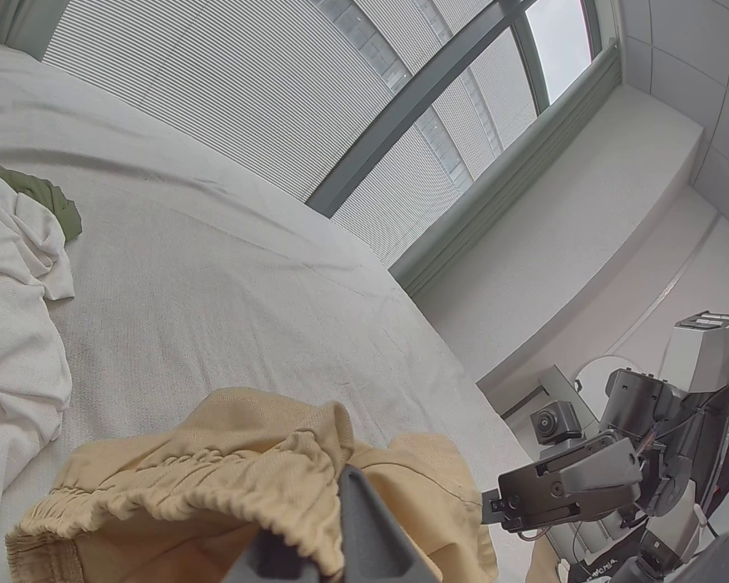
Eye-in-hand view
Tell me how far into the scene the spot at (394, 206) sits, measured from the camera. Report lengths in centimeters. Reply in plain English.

From the viewpoint of this photo, the spot at (394, 206) is 165.9 centimeters away.

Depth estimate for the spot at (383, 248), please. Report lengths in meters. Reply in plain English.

The spot at (383, 248) is at a depth of 1.848 meters.

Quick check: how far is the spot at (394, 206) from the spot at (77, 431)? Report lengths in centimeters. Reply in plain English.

Measured point to point, the spot at (394, 206) and the spot at (77, 431) are 168.6 centimeters apart.

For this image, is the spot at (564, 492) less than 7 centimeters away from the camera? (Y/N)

N

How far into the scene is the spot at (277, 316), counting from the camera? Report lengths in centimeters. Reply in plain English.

Seen from the camera, the spot at (277, 316) lies at a depth of 40.4 centimeters.

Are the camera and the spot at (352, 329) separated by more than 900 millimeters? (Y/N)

N

